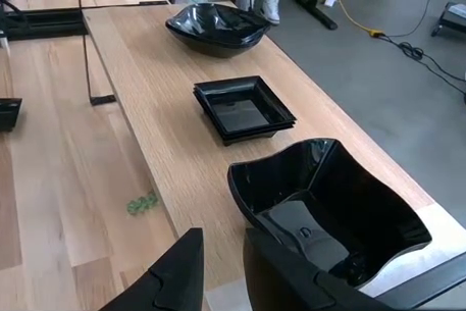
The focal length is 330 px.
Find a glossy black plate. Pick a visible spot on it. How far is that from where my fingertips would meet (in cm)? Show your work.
Where the fingertips would meet: at (227, 240), depth ≈ 10.9 cm
Glossy black plate: at (310, 198), depth ≈ 22.2 cm
Ahead = object depth - fingertip depth = 22.2 - 10.9 = 11.3 cm
Right of the fingertips ≈ 6.7 cm
Down from the fingertips ≈ -0.9 cm
Total distance = √(ahead² + right² + down²) = √(11.3² + 6.7² + (-0.9)²) = 13.2 cm
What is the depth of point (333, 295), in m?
0.062
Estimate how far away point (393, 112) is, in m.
2.123
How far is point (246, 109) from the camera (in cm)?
26.9
